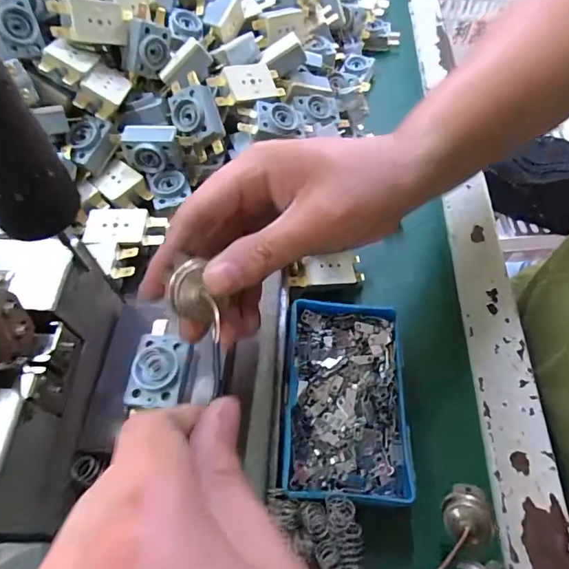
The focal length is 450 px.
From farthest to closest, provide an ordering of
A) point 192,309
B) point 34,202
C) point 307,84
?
point 307,84, point 192,309, point 34,202

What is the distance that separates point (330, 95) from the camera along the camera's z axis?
37.1 centimetres

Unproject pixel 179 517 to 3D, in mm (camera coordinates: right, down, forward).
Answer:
(-23, 50, 101)

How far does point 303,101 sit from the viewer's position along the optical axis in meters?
0.361

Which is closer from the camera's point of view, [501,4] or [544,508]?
[544,508]

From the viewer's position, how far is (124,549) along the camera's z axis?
91 millimetres

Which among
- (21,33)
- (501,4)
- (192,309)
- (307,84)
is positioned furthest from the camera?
(501,4)

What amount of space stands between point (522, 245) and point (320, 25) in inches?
15.94

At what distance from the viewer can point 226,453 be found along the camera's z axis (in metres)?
0.141

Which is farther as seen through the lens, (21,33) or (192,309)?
(21,33)

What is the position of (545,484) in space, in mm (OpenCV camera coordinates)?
(152, 116, 269)

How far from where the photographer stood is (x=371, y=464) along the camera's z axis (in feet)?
0.877

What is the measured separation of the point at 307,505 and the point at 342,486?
0.081 ft

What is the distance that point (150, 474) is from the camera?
0.110m

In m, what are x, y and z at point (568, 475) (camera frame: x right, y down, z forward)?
(0.183, 0.122, 0.297)

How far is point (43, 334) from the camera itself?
0.207m

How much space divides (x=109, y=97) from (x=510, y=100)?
0.260 m

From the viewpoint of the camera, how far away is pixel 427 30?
49.3cm

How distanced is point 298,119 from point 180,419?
24.7cm

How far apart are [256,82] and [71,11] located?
0.130 metres

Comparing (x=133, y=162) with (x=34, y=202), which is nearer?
(x=34, y=202)

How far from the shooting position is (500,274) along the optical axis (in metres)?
0.341

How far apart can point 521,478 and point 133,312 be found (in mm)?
252
